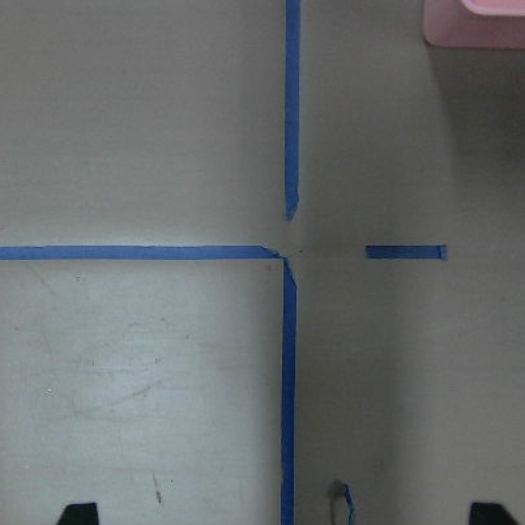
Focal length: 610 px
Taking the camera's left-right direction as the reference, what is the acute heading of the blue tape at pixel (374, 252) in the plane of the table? 0 deg
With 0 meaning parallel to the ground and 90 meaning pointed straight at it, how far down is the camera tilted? 85 deg
